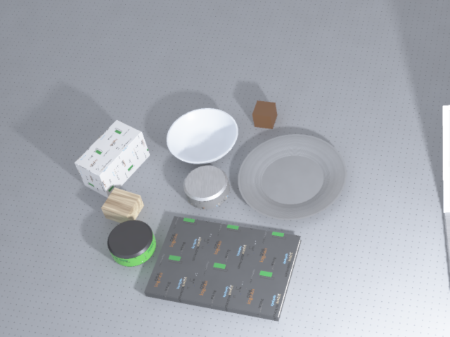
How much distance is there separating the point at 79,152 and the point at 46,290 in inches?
12.84

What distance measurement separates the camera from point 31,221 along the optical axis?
64.29 inches

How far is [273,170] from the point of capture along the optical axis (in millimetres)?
1614

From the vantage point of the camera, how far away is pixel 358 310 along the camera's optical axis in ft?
4.606

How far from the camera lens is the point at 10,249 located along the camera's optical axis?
1.598 m

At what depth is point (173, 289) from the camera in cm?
146.8

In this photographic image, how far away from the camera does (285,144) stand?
1639 millimetres

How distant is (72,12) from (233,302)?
921 mm

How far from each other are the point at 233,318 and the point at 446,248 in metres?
0.386

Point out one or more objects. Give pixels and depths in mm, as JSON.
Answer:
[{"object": "box", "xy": [112, 158], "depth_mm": 1605}, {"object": "can", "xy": [207, 187], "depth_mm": 1574}]

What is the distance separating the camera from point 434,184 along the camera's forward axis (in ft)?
5.052

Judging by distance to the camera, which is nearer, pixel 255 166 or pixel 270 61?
pixel 255 166

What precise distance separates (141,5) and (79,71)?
24.0 cm

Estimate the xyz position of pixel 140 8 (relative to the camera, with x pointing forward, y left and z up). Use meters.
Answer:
(1.989, 0.200, 0.380)

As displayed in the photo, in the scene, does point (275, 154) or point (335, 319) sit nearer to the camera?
point (335, 319)

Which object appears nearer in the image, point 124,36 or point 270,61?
point 270,61

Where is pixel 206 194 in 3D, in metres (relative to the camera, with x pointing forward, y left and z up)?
(1.564, 0.035, -0.048)

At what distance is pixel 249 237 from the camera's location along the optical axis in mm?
1512
